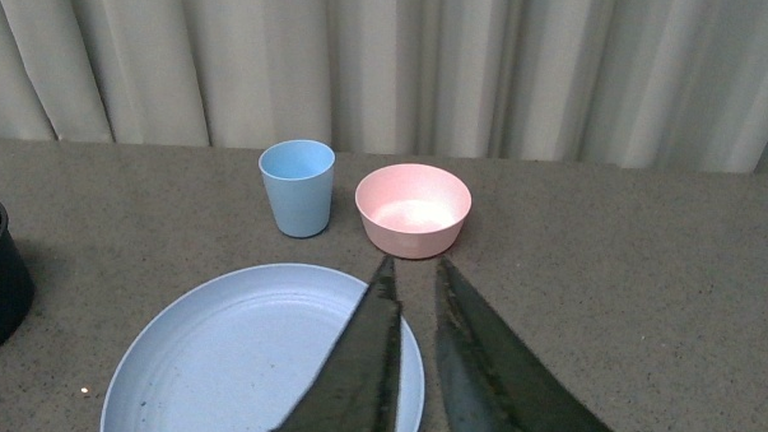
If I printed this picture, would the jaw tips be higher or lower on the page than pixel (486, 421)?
The jaw tips are higher in the picture.
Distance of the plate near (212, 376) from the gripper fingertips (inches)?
About 13.6 inches straight-line.
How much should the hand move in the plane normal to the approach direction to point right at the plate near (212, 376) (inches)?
You'd move 4.8 inches left and 10.7 inches down.
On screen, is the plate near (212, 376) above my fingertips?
No.
